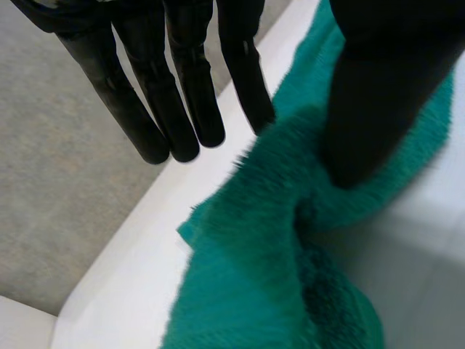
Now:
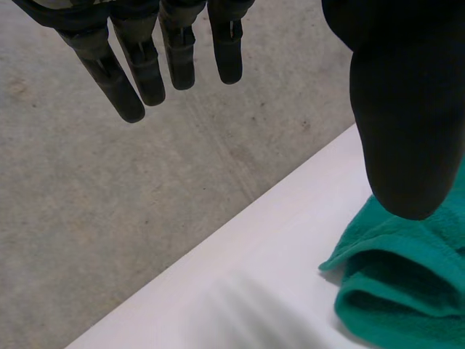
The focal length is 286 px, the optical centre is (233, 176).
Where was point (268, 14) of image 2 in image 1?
out of view
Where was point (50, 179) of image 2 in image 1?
[15, 119]
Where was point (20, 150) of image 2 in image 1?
out of view
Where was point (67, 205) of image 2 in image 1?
[43, 140]
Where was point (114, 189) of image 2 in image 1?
[81, 114]
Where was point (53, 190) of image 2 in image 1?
[23, 129]
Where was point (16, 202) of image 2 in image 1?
out of view
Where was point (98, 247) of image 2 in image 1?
[88, 172]
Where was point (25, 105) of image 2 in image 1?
out of view
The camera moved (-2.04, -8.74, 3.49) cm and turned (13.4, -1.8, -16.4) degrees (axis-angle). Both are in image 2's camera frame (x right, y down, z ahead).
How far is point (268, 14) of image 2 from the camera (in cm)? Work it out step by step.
In image 1: out of view, so can't triangulate
Estimated depth ≈ 63.7 cm
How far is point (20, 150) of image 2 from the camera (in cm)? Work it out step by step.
In image 1: out of view, so can't triangulate
Estimated depth ≈ 46.9 cm
